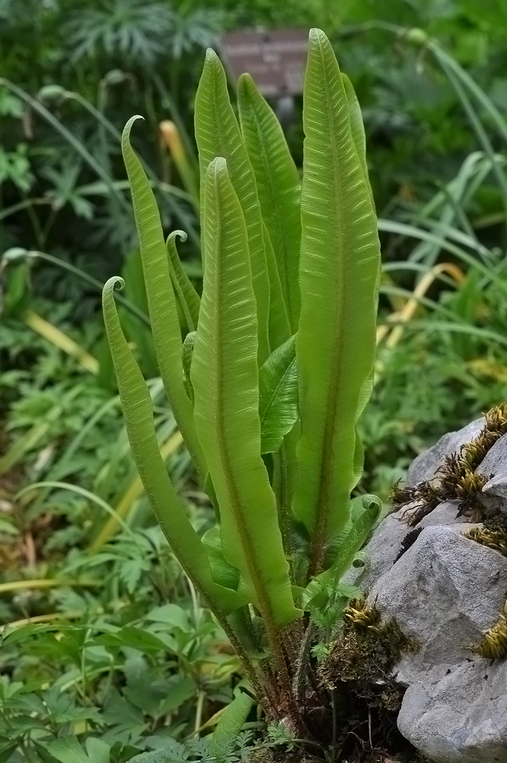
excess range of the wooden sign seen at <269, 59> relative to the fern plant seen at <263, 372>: 84 centimetres
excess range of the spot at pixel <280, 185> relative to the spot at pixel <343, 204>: 11 centimetres
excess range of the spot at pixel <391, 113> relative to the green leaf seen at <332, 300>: 122 centimetres
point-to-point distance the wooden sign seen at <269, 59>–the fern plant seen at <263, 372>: 94 centimetres
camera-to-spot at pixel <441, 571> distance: 61 centimetres
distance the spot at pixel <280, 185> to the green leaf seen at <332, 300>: 12 centimetres
